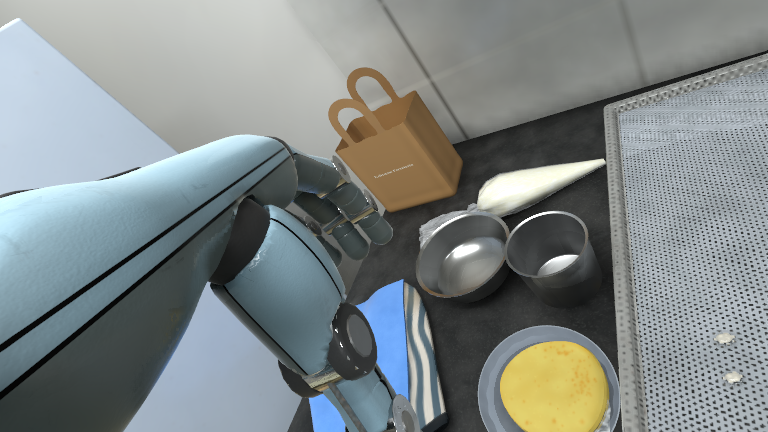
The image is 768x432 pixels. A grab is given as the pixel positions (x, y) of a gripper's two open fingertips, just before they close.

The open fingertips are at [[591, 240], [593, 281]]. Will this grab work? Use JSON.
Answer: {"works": false, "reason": "finger_hits_object"}

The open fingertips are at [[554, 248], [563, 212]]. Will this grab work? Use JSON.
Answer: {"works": true}

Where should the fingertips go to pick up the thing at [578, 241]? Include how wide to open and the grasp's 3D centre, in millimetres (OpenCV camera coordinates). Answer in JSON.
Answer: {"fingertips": [[510, 290], [540, 273]], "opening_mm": 39, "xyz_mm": [160, 75, 452]}

